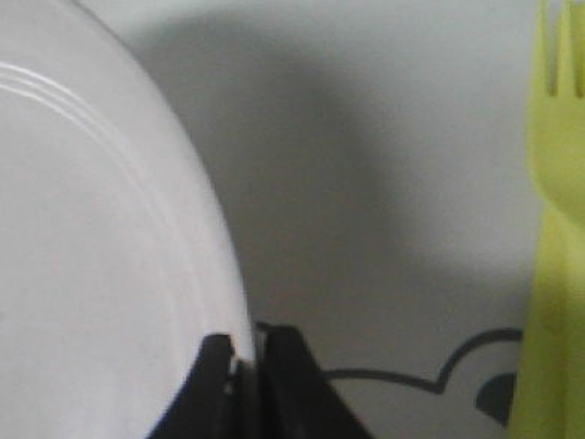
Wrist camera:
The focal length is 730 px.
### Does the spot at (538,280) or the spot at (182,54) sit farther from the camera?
the spot at (182,54)

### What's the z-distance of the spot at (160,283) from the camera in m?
0.144 m

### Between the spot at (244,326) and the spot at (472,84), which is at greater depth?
the spot at (472,84)

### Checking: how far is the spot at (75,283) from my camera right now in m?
0.151 m

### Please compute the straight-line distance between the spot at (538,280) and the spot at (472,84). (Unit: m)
0.056 m

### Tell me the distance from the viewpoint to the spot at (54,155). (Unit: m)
0.156 m

